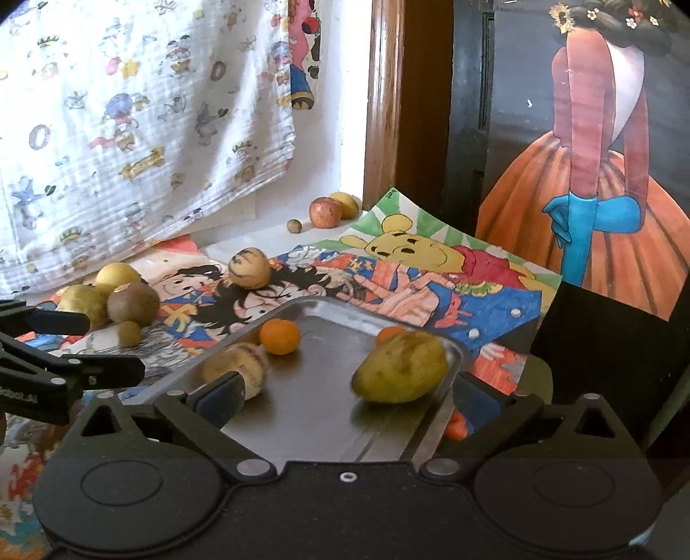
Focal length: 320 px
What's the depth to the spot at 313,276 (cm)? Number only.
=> 43.2
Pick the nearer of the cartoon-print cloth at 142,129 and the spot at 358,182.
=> cartoon-print cloth at 142,129
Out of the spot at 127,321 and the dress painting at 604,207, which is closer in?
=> spot at 127,321
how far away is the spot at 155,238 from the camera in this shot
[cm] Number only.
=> 42.6
